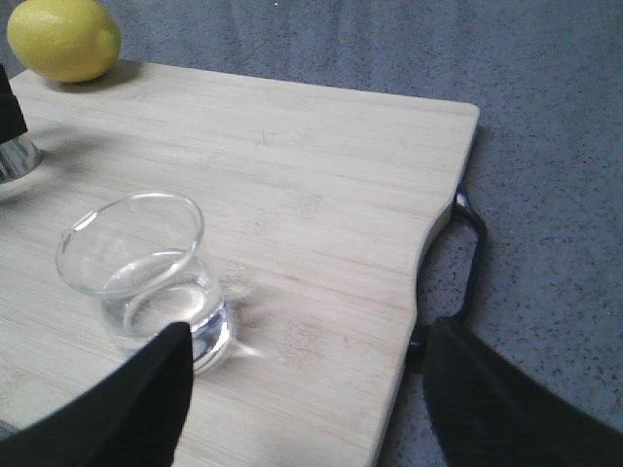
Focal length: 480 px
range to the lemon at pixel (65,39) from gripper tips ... 33.0cm
